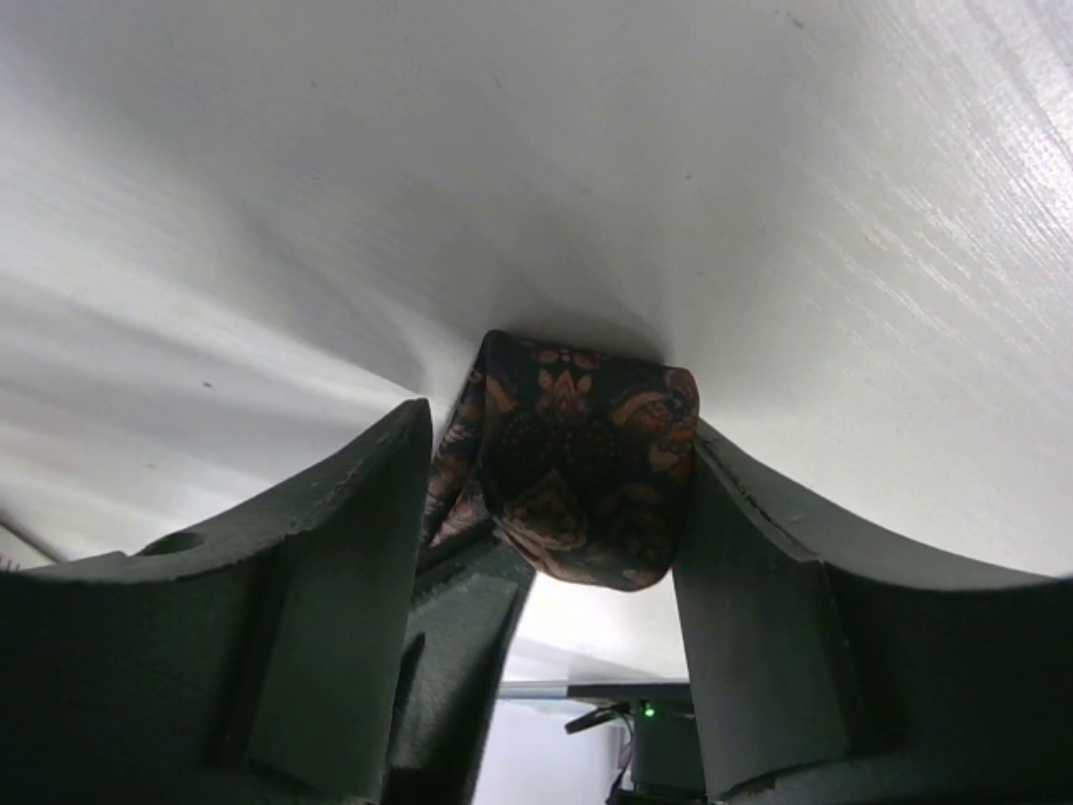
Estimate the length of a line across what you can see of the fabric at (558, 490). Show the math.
Actual size ~ 4.6 cm
Edge pixels: (542, 570), (588, 352)
Size in the image = sqrt((588 - 542)**2 + (570 - 352)**2) = 223 px
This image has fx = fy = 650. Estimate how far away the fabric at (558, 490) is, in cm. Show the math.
Depth = focal length * actual size / size in the image = 650 * 4.6 / 223 = 13.4 cm
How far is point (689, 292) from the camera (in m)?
0.126
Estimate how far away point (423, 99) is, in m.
0.102
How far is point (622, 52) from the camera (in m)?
0.093
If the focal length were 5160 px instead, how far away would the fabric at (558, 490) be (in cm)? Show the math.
Depth = focal length * actual size / size in the image = 5160 * 4.6 / 223 = 106.4 cm
